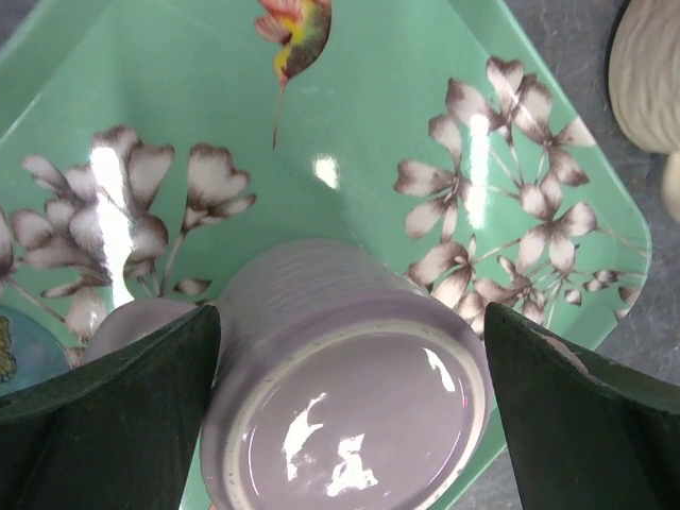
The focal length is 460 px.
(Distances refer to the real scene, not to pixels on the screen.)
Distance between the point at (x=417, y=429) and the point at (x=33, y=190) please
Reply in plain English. The point at (x=417, y=429) and the point at (x=33, y=190) are 16.6 cm apart.
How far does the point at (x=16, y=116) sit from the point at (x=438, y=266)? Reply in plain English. Measured in 3D, the distance from the point at (x=438, y=266) to the point at (x=16, y=116) is 18.9 cm.
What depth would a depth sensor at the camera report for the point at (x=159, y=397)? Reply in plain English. The point at (x=159, y=397) is at a depth of 10.4 cm.
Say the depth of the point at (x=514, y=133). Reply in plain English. The point at (x=514, y=133) is at a depth of 22.6 cm.
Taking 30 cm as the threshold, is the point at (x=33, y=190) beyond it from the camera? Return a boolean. false
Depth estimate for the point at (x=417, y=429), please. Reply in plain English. Looking through the camera, the point at (x=417, y=429) is about 15.6 cm away.
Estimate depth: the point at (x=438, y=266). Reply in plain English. The camera is separated from the point at (x=438, y=266) by 23.8 cm.
